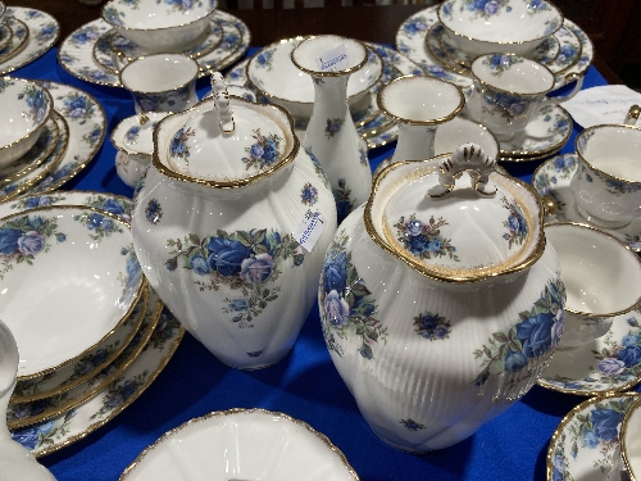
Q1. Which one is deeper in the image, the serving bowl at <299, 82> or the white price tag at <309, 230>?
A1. the serving bowl

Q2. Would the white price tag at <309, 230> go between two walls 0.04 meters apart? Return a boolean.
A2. true

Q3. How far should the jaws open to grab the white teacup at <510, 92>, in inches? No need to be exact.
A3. 3 inches

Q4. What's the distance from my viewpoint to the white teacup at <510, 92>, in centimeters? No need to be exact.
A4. 82 centimeters

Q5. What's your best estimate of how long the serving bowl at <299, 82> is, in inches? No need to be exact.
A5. 6 inches

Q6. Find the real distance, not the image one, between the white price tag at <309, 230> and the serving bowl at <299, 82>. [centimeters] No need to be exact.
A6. 37 centimeters

